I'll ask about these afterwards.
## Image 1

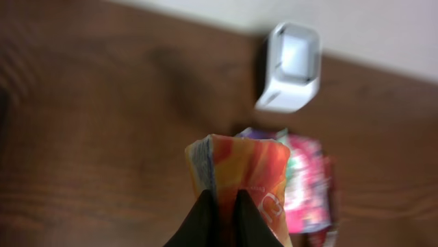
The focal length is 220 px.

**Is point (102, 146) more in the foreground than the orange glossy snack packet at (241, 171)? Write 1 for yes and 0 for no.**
0

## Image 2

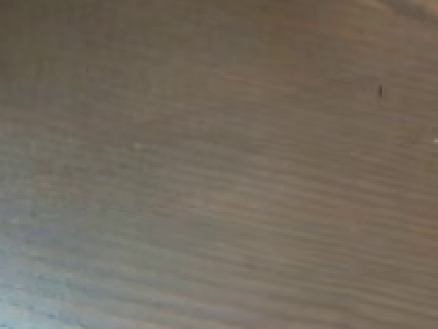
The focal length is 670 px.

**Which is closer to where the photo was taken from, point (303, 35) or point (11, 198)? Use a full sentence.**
Of point (303, 35) and point (11, 198), the shallower in depth is point (11, 198).

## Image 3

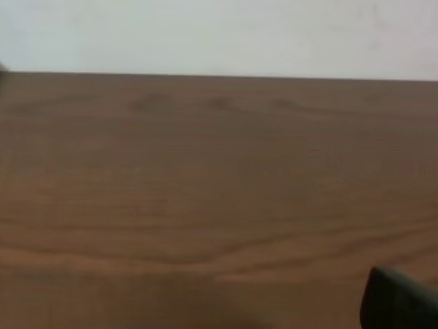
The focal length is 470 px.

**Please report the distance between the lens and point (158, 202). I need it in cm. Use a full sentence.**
The estimated depth of point (158, 202) from the camera is 38.0 cm.

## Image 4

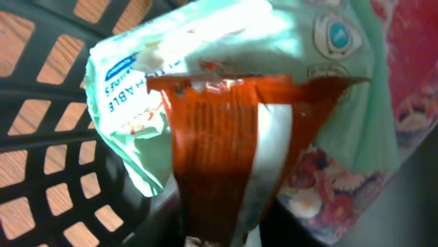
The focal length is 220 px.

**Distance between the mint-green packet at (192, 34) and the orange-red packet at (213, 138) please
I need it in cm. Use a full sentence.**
Taking depth into account, the mint-green packet at (192, 34) and the orange-red packet at (213, 138) are 3.7 cm apart.

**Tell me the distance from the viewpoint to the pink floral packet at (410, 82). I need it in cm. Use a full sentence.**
The photo places the pink floral packet at (410, 82) at a depth of 8.5 cm.

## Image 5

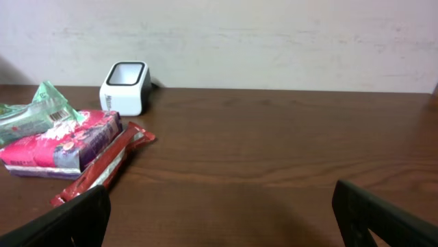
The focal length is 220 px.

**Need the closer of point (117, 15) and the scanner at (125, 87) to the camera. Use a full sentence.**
Looking at point (117, 15) and the scanner at (125, 87), the camera sits closer to the scanner at (125, 87).

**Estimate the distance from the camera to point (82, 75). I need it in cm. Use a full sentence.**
In this image, the depth of point (82, 75) is roughly 60.4 cm.

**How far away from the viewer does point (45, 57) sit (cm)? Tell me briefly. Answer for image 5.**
Point (45, 57) sits 58.3 cm from the camera.

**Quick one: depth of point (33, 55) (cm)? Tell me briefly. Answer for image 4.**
Point (33, 55) has a depth from the camera of 9.5 cm.

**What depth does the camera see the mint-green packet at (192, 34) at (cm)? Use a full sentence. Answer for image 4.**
Measured from the camera, the mint-green packet at (192, 34) is 7.5 cm away.

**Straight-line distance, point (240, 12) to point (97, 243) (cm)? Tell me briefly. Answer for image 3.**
Between point (240, 12) and point (97, 243), the distance is 35.6 cm.

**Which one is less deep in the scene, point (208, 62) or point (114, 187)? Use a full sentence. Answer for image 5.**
Comparing point (208, 62) and point (114, 187), the smaller distance from the camera belongs to point (114, 187).

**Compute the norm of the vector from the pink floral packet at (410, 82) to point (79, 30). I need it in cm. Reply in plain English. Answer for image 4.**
Straight-line distance, the pink floral packet at (410, 82) to point (79, 30): 14.3 cm.

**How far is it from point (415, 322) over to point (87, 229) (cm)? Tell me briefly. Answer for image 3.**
Between point (415, 322) and point (87, 229), the distance is 28.6 cm.

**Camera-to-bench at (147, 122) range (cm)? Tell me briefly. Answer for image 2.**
The bench at (147, 122) is at a depth of 29.3 cm.

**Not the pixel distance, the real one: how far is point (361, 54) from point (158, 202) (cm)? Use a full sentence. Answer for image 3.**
The actual distance between point (361, 54) and point (158, 202) is close to 36.8 cm.

